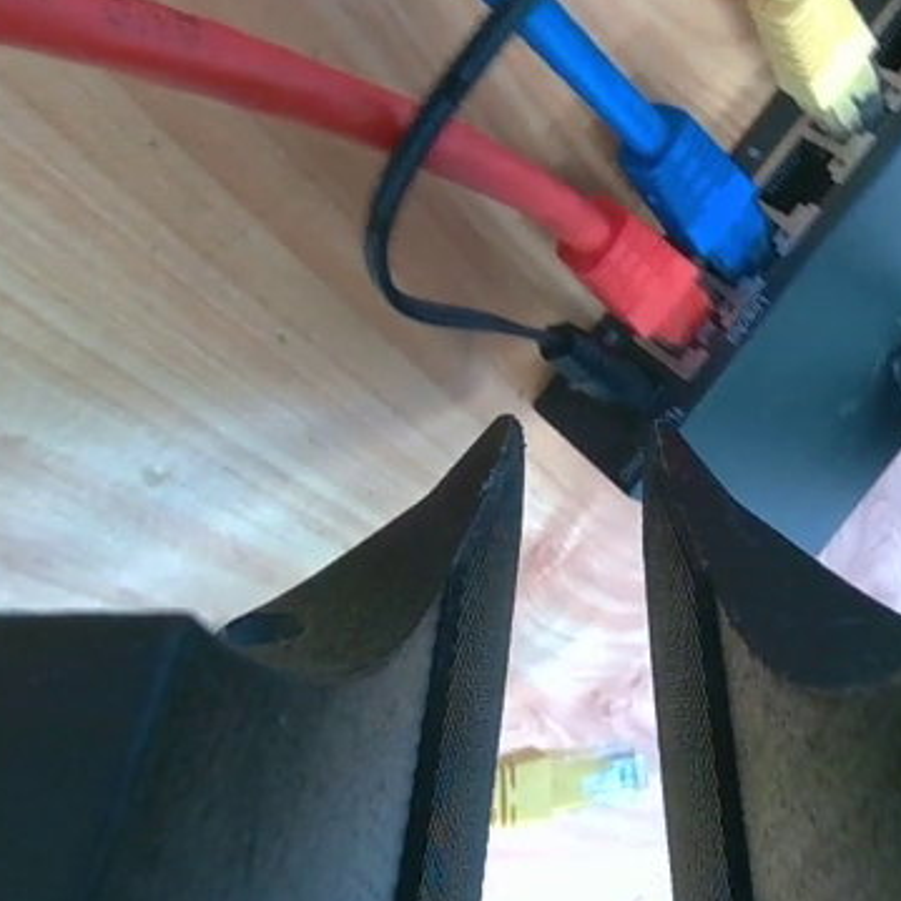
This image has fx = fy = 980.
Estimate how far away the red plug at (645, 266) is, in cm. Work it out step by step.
Physical span ≈ 1.3 cm
Endpoints: (608, 309), (667, 241)
Span in pixels = sqrt((667 - 608)^2 + (309 - 241)^2) = 90 px
Distance = focal length * physical span / span in pixels = 980 * 1.3 / 90 = 14.2 cm
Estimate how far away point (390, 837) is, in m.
0.062
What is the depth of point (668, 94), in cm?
14.8
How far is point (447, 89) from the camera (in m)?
0.096
